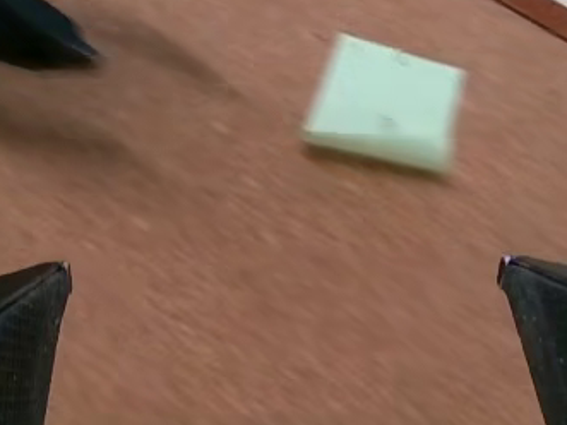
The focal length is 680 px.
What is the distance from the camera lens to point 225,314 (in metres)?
0.202

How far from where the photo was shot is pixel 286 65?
26.2 centimetres

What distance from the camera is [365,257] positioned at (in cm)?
22.1

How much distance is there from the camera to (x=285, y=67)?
0.262 m

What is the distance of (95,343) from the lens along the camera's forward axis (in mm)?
191

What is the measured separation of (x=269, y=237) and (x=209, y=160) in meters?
0.036

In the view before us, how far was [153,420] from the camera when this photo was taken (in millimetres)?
182

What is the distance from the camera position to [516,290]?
10.4 centimetres

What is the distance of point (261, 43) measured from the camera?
0.267 metres

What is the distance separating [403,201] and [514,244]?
39 millimetres

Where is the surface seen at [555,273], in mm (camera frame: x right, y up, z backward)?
(36, -8, -93)

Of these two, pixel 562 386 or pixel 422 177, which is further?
pixel 422 177

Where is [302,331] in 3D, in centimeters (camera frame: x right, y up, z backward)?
(0.5, -3.6, -20.4)

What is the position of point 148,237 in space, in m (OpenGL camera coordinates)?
(-0.043, -0.008, -0.213)

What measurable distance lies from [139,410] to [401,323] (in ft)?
0.273

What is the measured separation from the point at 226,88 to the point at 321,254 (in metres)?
0.076

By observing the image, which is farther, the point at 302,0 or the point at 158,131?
the point at 302,0

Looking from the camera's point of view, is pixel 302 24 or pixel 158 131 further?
pixel 302 24

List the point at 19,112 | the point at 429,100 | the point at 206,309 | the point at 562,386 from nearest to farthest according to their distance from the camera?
1. the point at 562,386
2. the point at 206,309
3. the point at 19,112
4. the point at 429,100

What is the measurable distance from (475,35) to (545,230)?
0.311ft

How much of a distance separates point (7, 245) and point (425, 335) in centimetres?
13.2

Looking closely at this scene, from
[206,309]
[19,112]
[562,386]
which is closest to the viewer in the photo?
[562,386]

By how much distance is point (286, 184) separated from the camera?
0.762ft
